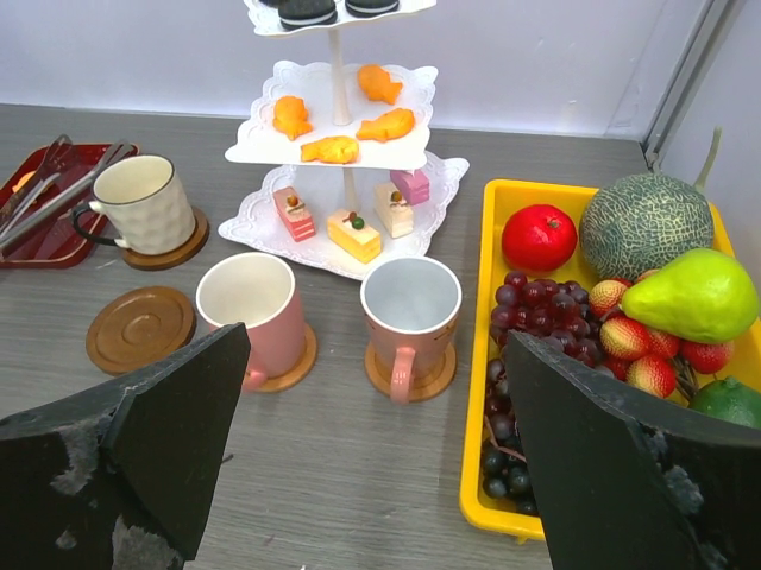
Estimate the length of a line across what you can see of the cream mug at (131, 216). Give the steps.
Real size ≈ 10.7 cm
Opposite edges: (112, 165), (146, 255)
Apparent size = sqrt((146 - 112)^2 + (255 - 165)^2) = 96 px
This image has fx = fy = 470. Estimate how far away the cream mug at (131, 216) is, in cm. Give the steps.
Depth = focal length * real size / apparent size = 470 * 10.7 / 96 = 52.4 cm
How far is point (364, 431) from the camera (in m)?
0.417
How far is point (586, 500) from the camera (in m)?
0.091
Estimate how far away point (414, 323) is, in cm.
45.2
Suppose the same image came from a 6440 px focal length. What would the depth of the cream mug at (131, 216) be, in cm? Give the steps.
Depth = focal length * real size / apparent size = 6440 * 10.7 / 96 = 717.8 cm
